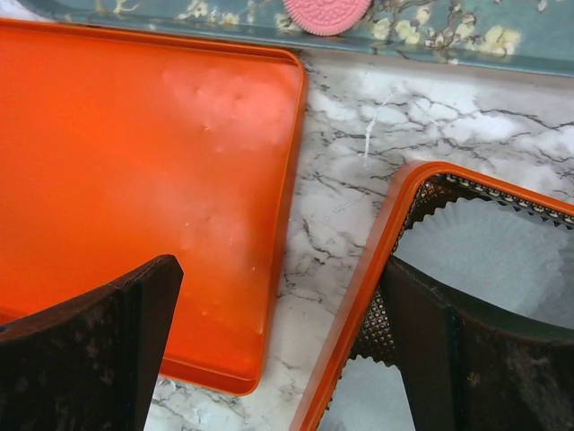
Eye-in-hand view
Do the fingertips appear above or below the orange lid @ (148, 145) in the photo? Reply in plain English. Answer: In the photo, the fingertips are below the orange lid @ (148, 145).
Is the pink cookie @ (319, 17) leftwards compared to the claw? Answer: No.
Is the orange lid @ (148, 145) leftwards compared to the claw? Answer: Yes.
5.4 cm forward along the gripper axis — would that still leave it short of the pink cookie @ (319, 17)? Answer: Yes.
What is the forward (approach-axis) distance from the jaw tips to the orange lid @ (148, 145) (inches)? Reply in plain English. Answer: Projected onto the approach axis, the distance from the fingertips to the orange lid @ (148, 145) comes to 3.6 in.
